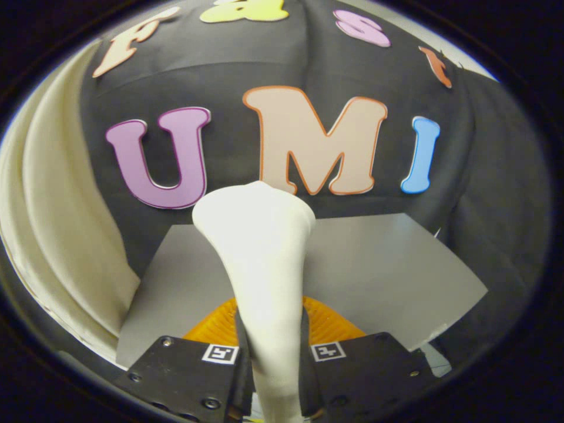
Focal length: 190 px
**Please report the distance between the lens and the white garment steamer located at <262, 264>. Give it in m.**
The z-distance from the camera to the white garment steamer located at <262, 264> is 0.107 m.

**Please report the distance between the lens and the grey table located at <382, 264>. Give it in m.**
The z-distance from the camera to the grey table located at <382, 264> is 0.257 m.

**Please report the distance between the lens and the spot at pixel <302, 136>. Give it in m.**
The z-distance from the camera to the spot at pixel <302, 136> is 0.396 m.

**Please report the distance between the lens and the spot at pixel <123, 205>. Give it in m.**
The z-distance from the camera to the spot at pixel <123, 205> is 0.421 m.

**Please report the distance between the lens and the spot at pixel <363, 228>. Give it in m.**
The z-distance from the camera to the spot at pixel <363, 228> is 0.359 m.

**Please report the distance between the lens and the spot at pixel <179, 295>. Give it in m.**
The z-distance from the camera to the spot at pixel <179, 295> is 0.191 m.

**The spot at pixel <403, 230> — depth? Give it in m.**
From where the picture was taken, the spot at pixel <403, 230> is about 0.355 m away.

